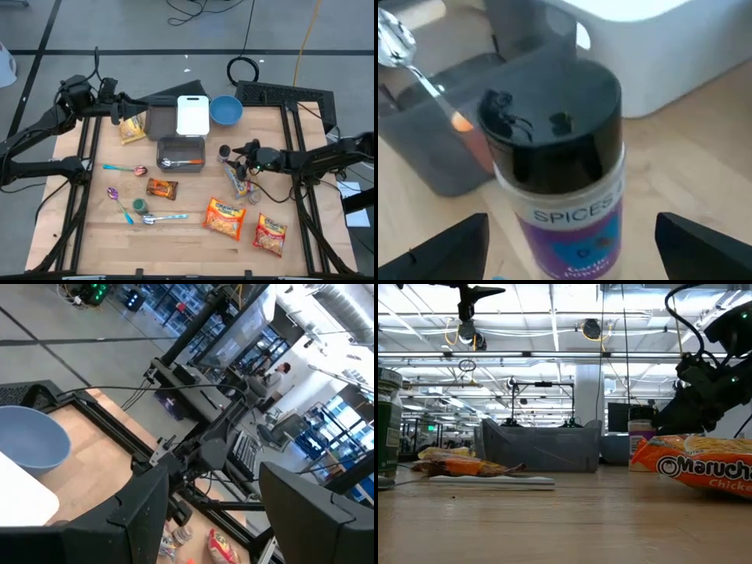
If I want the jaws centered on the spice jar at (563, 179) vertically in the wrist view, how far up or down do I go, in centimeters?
1.9 centimetres up.
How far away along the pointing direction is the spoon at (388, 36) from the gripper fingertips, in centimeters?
20.8 centimetres.
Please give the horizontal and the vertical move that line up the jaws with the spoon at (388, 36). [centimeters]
14.7 centimetres left; 7.0 centimetres up.
